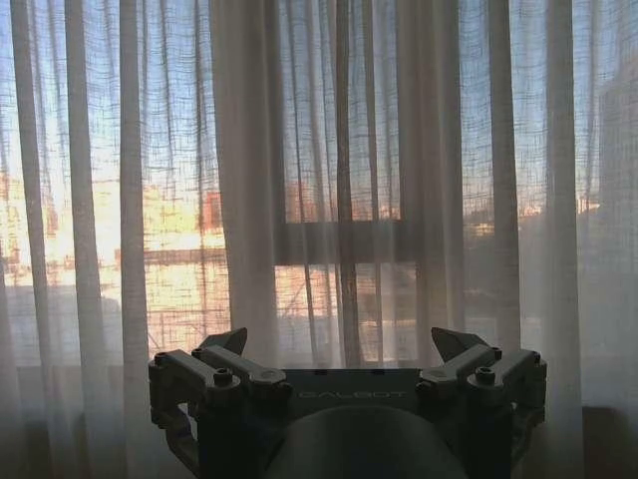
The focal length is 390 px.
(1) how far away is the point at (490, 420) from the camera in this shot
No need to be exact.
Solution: 10 centimetres.
